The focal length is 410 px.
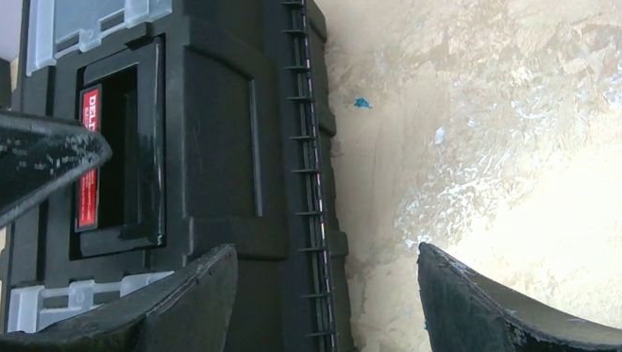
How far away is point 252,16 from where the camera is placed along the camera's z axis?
29.2 centimetres

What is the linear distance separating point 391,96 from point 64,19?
27.7 centimetres

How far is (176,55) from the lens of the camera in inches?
9.26

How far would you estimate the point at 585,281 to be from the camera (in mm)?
298

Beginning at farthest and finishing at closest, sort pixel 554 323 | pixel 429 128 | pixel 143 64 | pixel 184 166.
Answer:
pixel 429 128
pixel 143 64
pixel 184 166
pixel 554 323

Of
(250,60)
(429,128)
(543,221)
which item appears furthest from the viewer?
(429,128)

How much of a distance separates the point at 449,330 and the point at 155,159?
0.18 meters

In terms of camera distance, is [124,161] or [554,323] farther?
[124,161]

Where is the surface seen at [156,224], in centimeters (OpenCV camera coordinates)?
(-8.3, 2.6, 21.8)

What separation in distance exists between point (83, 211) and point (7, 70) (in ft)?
2.26

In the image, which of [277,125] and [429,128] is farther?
[429,128]

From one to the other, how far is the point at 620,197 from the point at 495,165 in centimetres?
9.4

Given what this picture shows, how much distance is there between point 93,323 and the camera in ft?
0.24

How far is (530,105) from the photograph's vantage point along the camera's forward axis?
0.34m

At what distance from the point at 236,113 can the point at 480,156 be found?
21.9cm

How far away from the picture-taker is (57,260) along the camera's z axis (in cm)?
25.1

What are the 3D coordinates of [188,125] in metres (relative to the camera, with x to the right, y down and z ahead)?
(-0.068, -0.028, 0.224)

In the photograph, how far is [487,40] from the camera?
37.0cm

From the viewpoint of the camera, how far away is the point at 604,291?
29.1 centimetres

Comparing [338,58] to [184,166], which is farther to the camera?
[338,58]

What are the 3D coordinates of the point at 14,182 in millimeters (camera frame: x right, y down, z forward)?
(-113, 3, 158)

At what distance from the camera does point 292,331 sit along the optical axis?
0.25 metres

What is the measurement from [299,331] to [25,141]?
0.18m
